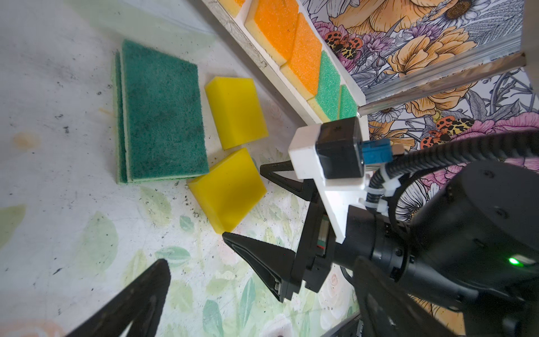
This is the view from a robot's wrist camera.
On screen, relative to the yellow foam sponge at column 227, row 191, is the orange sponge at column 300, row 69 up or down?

Up

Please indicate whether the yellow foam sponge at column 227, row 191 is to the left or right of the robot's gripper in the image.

Left

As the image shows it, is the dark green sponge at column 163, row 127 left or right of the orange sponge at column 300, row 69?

Left

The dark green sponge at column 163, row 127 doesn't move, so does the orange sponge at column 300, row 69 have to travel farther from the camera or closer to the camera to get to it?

Closer

